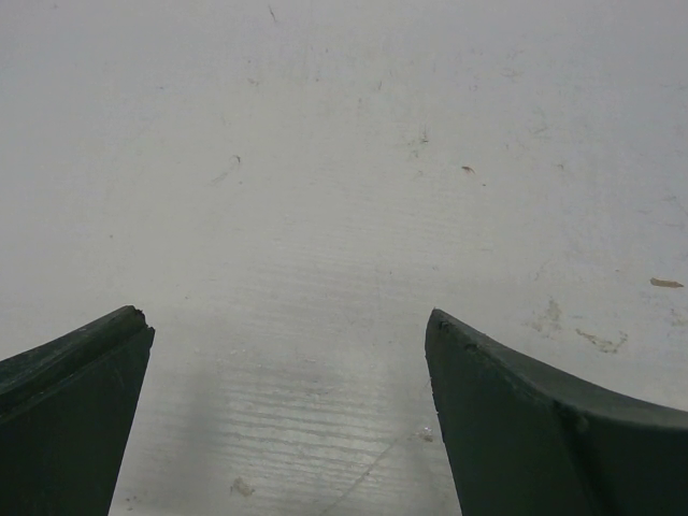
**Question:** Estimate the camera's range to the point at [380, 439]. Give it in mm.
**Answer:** 177 mm, roughly.

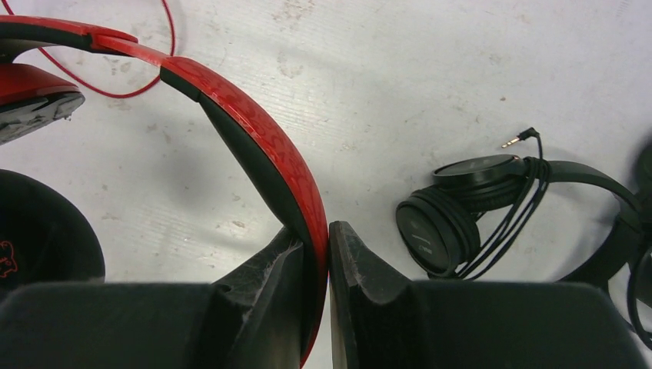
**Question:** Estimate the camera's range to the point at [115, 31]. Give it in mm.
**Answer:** 111 mm, roughly.

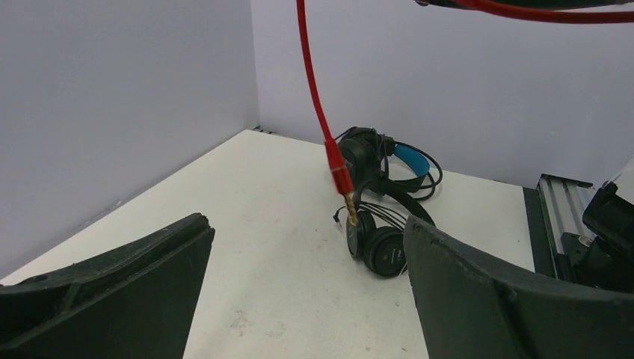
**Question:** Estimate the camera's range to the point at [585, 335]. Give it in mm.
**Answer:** 50 mm, roughly.

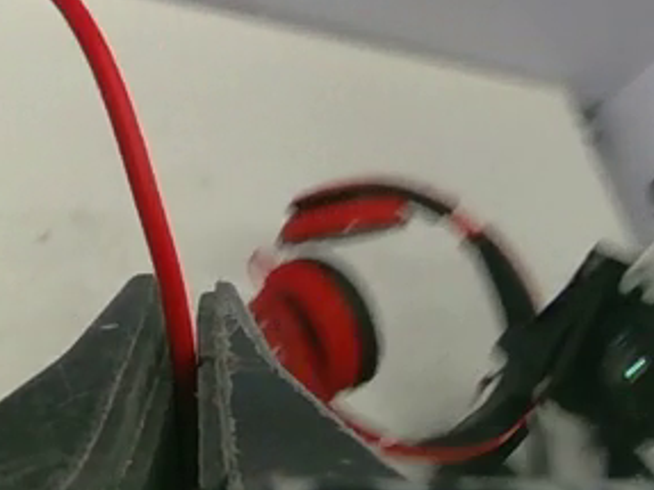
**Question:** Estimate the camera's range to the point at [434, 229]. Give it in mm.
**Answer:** 921 mm, roughly.

